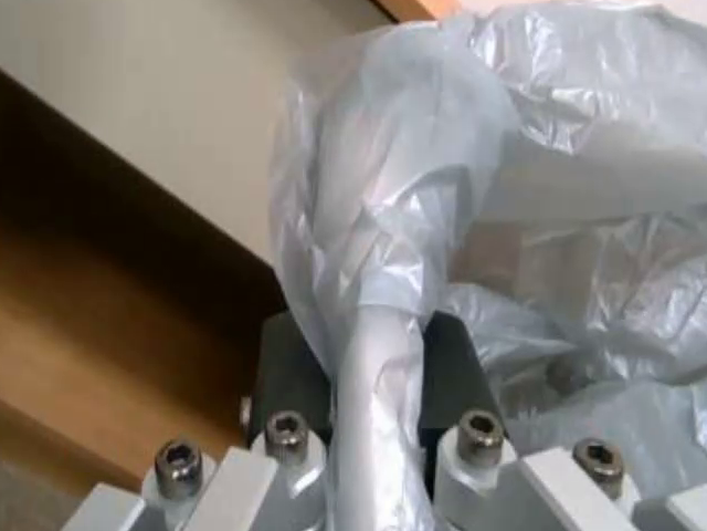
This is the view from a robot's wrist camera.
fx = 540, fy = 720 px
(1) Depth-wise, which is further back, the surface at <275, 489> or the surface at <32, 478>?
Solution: surface at <32, 478>
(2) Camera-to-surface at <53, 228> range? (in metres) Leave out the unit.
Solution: 0.556
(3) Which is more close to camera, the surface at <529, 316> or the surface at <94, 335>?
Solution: surface at <529, 316>
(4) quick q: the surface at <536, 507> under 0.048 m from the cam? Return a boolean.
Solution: False
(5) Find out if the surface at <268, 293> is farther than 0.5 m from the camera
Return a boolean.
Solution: True
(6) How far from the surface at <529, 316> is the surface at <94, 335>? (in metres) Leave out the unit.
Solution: 0.472
